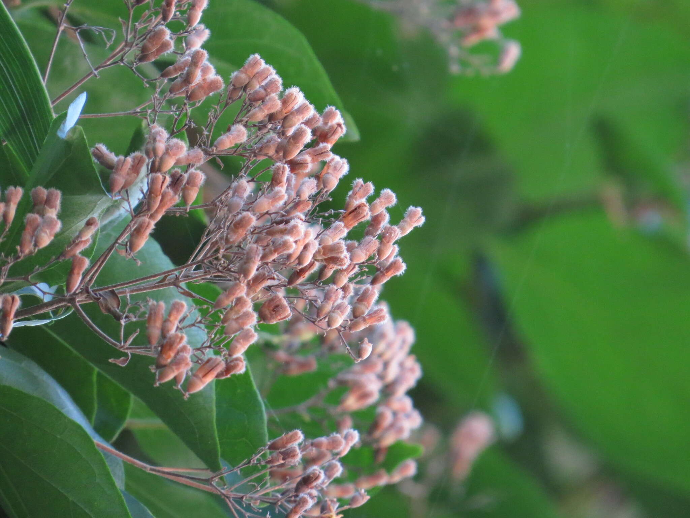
> What distance is the dried seed capsule located at [154, 322] from the camera at?
(A) 0.376 meters (B) 0.093 meters (C) 0.187 meters (D) 0.757 meters
C
> What distance is the green leaf located at [138, 370] from the camera at?
(A) 0.205 meters (B) 0.129 meters
A
> What distance is the spot at [226, 34] from the camera at?
(A) 0.804 meters (B) 0.140 meters (C) 0.449 meters (D) 0.251 meters
D
